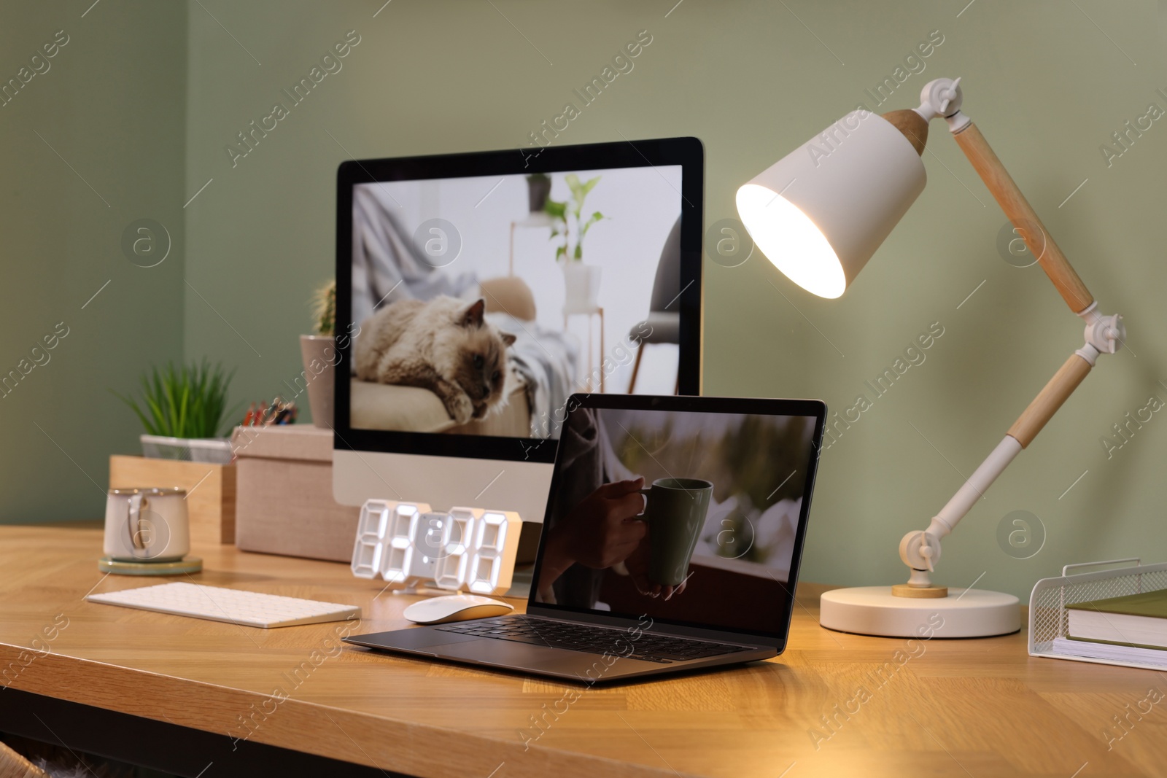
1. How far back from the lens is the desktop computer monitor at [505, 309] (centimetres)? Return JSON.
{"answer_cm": 142.6}
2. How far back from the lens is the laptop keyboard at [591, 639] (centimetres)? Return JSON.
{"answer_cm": 117.8}
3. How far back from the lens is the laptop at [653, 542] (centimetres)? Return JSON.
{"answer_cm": 123.7}
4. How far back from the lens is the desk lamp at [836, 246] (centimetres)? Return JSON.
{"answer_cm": 123.6}
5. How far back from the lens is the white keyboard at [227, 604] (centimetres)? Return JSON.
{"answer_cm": 130.3}
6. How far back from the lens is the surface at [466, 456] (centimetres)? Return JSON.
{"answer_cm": 143.7}
